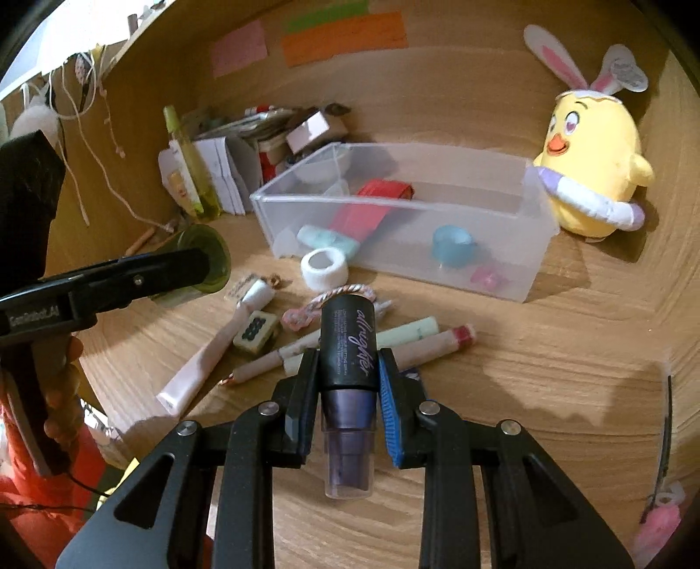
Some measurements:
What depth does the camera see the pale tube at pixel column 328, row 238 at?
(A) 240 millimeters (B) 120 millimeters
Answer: (A) 240 millimeters
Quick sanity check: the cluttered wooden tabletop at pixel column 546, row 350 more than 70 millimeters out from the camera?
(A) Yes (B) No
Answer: (A) Yes
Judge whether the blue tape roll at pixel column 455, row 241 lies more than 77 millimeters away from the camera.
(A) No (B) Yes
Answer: (B) Yes
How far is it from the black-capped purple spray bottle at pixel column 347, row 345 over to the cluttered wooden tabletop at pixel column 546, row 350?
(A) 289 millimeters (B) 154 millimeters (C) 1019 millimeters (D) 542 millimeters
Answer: (B) 154 millimeters
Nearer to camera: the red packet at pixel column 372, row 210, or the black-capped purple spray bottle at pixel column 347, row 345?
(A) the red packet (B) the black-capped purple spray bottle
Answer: (B) the black-capped purple spray bottle
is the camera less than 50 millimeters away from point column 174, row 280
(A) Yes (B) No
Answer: (B) No
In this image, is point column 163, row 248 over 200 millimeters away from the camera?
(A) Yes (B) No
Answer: (B) No
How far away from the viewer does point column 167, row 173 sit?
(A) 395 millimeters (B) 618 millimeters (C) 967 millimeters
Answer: (A) 395 millimeters
